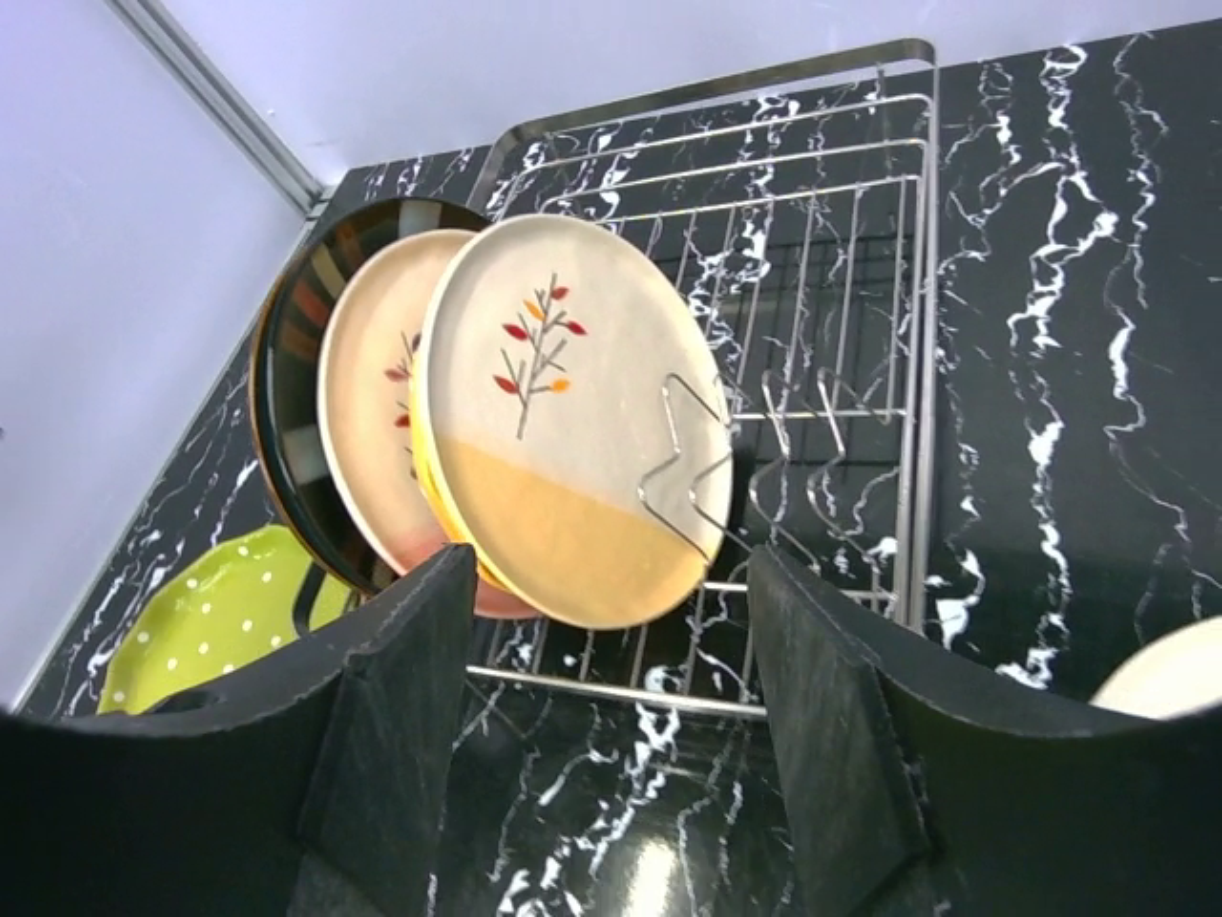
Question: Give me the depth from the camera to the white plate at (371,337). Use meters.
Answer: 0.357 m.

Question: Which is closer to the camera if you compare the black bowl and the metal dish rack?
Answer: The black bowl.

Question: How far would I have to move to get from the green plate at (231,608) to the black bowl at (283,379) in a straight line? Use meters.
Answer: 0.281 m.

